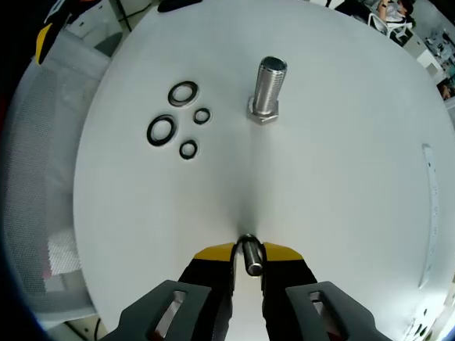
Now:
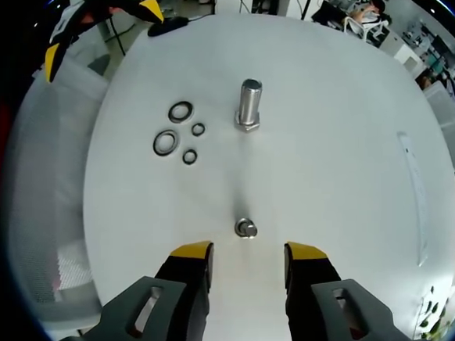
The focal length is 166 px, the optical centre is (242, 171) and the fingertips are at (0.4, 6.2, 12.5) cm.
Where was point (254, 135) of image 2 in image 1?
[270, 128]
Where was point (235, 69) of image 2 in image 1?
[252, 49]
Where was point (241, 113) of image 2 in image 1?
[256, 99]
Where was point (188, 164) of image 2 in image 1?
[185, 158]
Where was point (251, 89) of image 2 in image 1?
[272, 70]
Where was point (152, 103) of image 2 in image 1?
[153, 83]
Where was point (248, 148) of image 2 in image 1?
[263, 144]
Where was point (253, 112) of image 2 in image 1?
[272, 99]
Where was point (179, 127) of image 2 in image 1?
[179, 111]
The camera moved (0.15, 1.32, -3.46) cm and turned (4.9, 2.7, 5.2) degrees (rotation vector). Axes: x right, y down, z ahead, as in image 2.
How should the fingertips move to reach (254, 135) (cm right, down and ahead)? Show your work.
In image 1: (270, 128)
Lens distortion: small
Corrected for the turn = (270, 128) rotated by (-4.9, -2.7, -5.2) degrees = (258, 141)
Disparity in y = 141 - 135 = 6 px, too small to triangulate
Depth by eye ≈ 19.5 cm
Right of the camera = (x - centre x) * depth / focal length = (254 - 242) * 19.5 / 166 = 1.4 cm
Down from the camera = (y - centre y) * depth / focal length = (135 - 171) * 19.5 / 166 = -4.2 cm
Offset = (right, down, depth) - fingertips = (1.4, -4.2, 19.5) - (0.4, 6.2, 12.5) = (1.0, -10.4, 7.0) cm
Between the fingers? no
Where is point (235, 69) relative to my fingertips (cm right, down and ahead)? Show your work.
In image 1: (252, 49)
Lens distortion: too large to triangulate
Depth by eye ≈ 23.0 cm
Right of the camera ≈ -1.1 cm
Down from the camera ≈ -16.4 cm
Offset = (right, down, depth) - fingertips = (-1.1, -16.4, 23.0) - (0.4, 6.2, 12.5) = (-1.5, -22.6, 10.5) cm
Between the fingers? no
